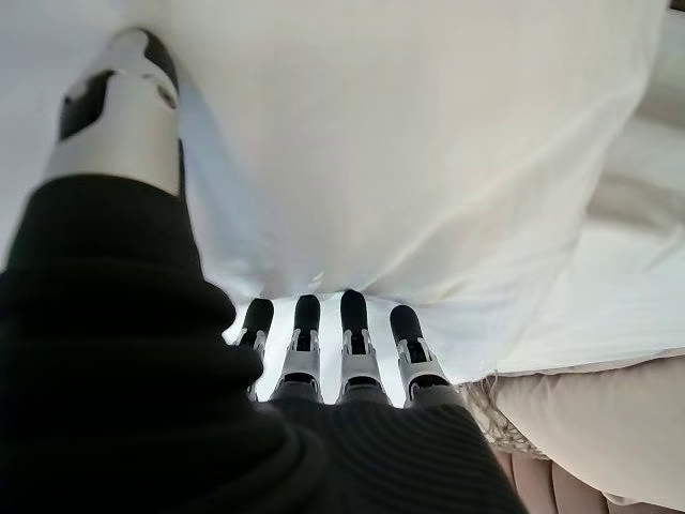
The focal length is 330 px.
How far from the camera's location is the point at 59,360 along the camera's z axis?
0.047 metres

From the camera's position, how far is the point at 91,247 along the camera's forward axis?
2.14 inches

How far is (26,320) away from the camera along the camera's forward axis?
5.1 centimetres

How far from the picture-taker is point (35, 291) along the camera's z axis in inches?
1.95
